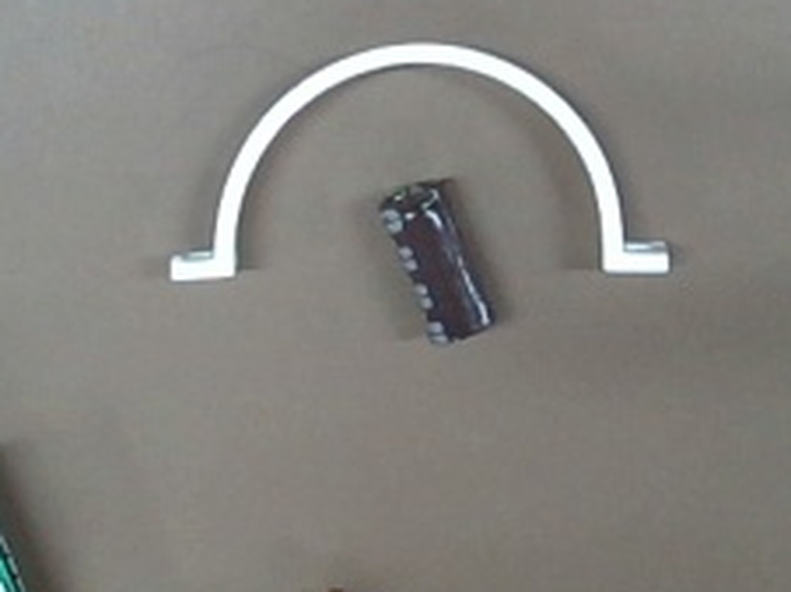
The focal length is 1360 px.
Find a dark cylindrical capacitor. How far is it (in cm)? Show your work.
Location: (435, 260)
Edges: (410, 188), (463, 337)
Size in the image = sqrt((463 - 410)**2 + (337 - 188)**2) = 158 px
Physical size ~ 6.2 cm
Depth = focal length * physical size / size in the image = 1360 * 6.2 / 158 = 53.4 cm
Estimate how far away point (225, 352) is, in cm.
56.8
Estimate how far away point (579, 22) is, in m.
0.549
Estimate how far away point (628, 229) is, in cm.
56.1
